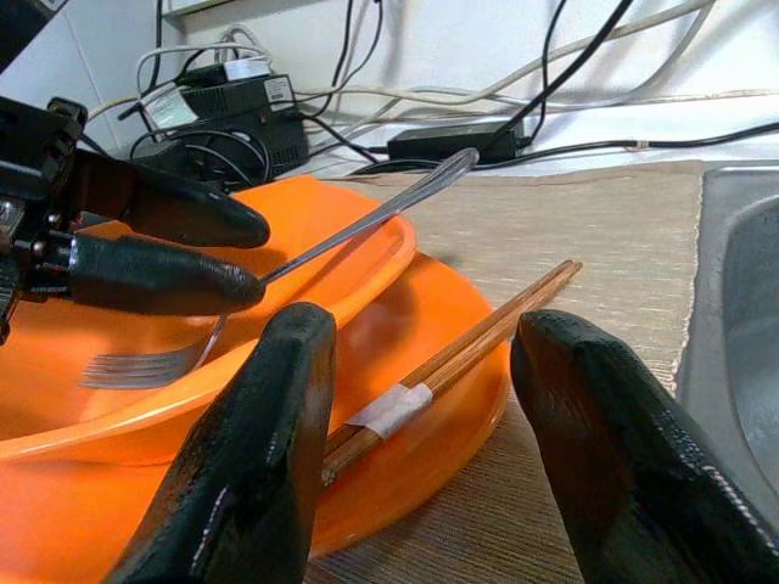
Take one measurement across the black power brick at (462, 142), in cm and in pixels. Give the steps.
Physical size ≈ 14.1 cm
Opposite edges: (388, 142), (528, 142)
Size in pixels = 528 - 388 = 140 px
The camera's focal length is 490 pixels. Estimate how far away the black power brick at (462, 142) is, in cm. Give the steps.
Depth = focal length × physical size / size in pixels = 490 × 14.1 / 140 = 49.4 cm
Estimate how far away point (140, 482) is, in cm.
15.7
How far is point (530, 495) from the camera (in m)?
0.137
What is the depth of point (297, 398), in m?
0.067
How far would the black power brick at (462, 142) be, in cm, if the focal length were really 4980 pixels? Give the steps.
Depth = focal length × physical size / size in pixels = 4980 × 14.1 / 140 = 501.6 cm
